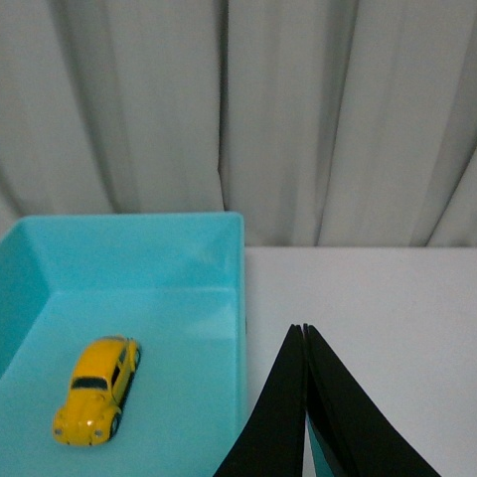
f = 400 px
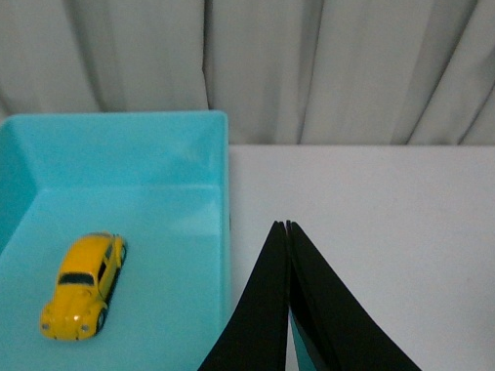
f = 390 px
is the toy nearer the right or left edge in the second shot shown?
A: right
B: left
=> B: left
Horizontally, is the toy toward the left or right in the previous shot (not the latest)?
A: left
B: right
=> A: left
